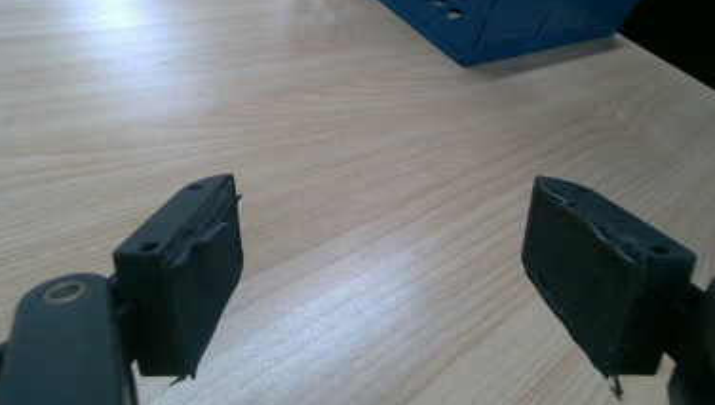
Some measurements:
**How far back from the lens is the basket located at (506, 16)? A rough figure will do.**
32 cm

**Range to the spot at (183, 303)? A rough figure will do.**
7 cm

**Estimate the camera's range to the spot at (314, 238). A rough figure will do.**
19 cm

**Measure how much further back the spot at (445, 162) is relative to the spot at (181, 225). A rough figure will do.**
17 cm

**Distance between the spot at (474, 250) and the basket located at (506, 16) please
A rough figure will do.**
21 cm

